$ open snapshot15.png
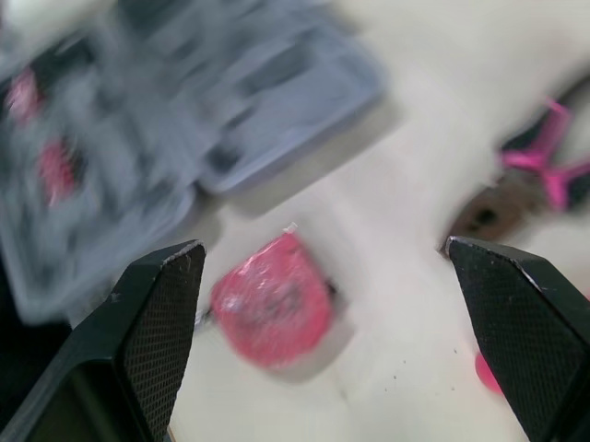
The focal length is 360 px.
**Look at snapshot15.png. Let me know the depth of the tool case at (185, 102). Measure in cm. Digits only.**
23.9

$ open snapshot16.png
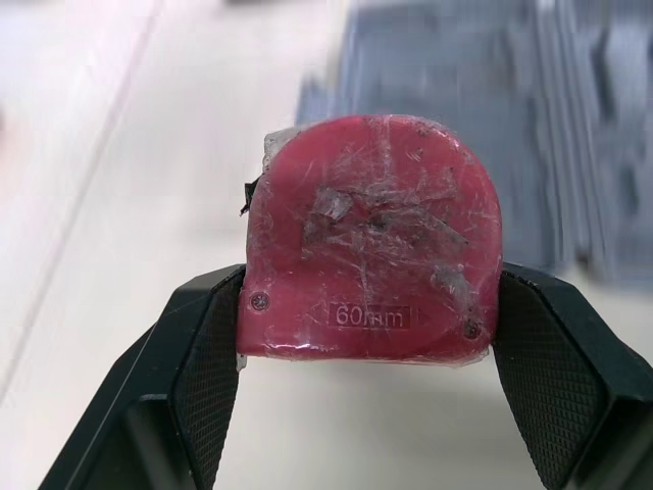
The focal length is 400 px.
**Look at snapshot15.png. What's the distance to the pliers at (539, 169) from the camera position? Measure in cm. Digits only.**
17.4

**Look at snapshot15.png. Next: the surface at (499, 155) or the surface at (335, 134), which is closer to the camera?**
surface at (499, 155)

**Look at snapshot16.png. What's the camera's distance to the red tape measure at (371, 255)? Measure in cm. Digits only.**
8.7

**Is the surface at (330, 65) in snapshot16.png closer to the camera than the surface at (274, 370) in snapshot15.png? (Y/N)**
N

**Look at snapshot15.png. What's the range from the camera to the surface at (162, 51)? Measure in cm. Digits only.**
26.3

